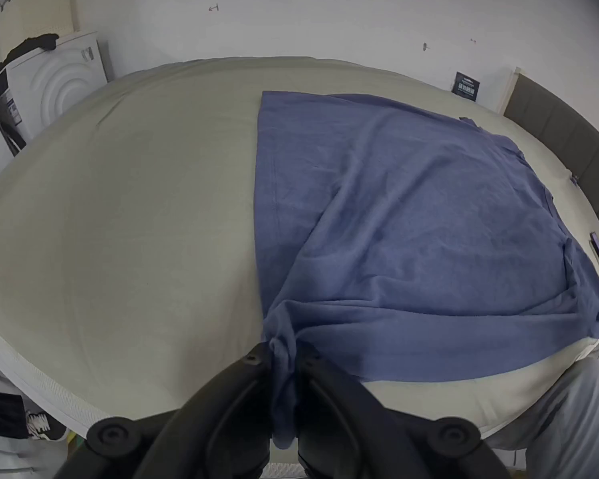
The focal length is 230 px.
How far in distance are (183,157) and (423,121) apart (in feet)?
1.252

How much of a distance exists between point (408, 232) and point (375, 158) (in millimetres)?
104

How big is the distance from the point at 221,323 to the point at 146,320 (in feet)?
0.180

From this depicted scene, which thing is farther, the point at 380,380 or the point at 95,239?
the point at 95,239

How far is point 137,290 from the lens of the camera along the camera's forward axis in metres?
0.136

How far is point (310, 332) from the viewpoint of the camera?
12.1cm

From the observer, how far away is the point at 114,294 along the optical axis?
0.430 feet

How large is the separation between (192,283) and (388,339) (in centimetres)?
13.4

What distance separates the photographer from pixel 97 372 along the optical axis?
0.095m

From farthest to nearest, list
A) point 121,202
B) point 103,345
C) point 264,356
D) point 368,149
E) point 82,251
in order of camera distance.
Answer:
point 368,149
point 121,202
point 82,251
point 103,345
point 264,356

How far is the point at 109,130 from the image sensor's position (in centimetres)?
29.1

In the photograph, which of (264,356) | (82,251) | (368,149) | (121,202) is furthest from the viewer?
(368,149)

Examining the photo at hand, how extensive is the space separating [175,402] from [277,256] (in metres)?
0.119

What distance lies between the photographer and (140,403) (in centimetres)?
9.2

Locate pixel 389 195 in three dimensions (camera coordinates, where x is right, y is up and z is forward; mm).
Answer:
(84, 41, 200)

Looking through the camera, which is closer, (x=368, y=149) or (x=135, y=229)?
(x=135, y=229)

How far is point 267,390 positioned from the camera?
0.077 m

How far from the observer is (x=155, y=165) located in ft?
0.729

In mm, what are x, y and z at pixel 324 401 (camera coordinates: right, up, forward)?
(9, -53, 63)

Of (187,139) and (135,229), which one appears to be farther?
(187,139)

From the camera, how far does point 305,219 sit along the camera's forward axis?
179 millimetres

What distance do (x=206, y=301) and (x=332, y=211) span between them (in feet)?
0.378

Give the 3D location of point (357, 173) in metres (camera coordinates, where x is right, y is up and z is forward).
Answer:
(0.058, 0.066, 0.217)
